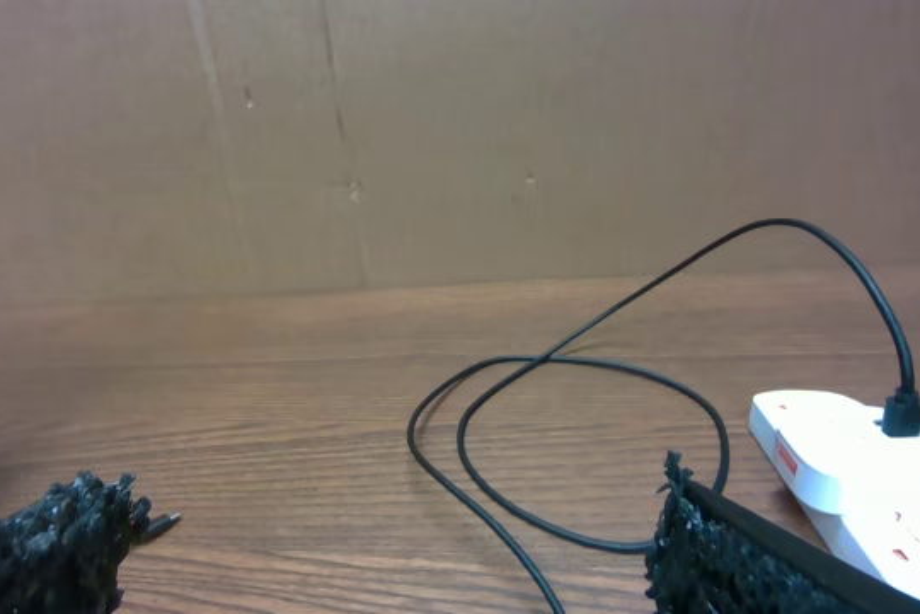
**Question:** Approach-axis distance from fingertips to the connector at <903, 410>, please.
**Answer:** 14.5 centimetres

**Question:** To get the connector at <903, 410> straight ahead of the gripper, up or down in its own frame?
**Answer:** Down

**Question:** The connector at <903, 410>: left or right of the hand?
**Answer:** Right

